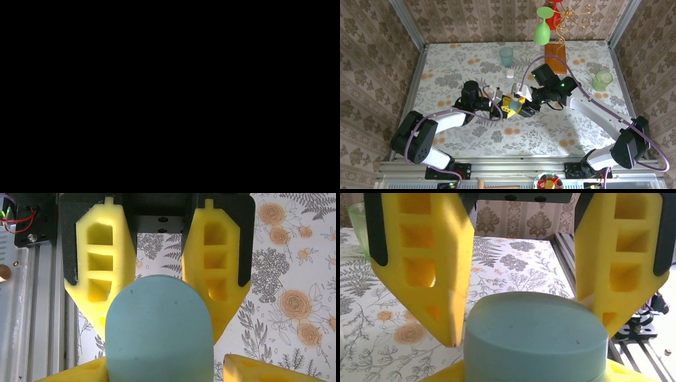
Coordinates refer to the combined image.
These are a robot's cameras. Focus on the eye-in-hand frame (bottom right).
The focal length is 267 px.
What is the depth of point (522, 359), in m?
0.058
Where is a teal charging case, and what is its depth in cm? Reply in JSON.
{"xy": [536, 373], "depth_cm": 5.8}
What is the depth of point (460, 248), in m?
0.107
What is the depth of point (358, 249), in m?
0.526
